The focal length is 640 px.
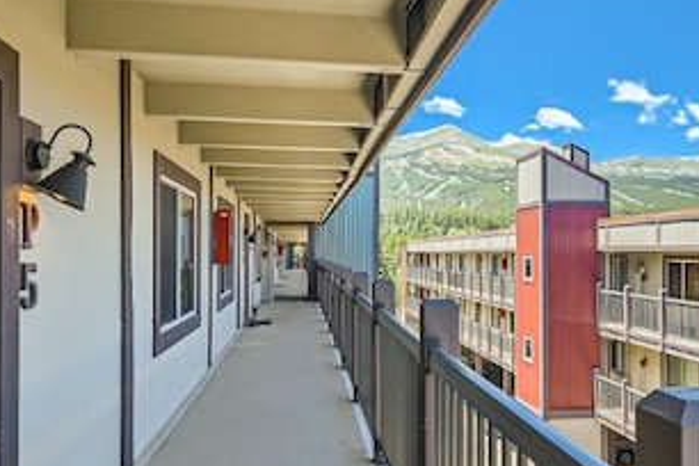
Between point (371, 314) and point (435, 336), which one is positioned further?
point (371, 314)

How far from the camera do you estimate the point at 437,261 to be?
2554cm

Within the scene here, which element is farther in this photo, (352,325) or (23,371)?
(352,325)

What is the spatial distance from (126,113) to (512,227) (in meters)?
13.8

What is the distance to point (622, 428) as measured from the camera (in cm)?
1235

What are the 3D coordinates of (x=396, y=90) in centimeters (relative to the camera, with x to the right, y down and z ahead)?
(25, -72, 323)

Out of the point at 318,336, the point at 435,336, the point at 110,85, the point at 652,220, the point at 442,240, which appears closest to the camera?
the point at 435,336

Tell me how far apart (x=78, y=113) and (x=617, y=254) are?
39.4 feet

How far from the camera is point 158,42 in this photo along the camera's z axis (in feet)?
9.16

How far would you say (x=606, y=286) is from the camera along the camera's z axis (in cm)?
1316

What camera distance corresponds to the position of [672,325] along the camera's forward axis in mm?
10295

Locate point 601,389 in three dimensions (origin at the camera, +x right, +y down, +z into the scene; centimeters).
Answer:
(563, 347, 1353)

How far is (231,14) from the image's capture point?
9.16 feet

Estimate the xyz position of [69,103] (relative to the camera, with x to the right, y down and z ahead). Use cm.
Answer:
(-114, -53, 284)

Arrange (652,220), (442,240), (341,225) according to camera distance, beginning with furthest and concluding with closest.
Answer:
(442,240), (341,225), (652,220)

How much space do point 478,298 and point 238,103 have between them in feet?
55.0

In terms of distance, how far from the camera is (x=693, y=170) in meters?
43.2

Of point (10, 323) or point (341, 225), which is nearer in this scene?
point (10, 323)

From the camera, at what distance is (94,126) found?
3.15m

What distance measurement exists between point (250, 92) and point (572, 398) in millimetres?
12376

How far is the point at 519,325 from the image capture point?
15.3m

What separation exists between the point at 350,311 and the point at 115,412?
7.90ft

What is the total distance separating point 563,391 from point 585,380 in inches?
22.7
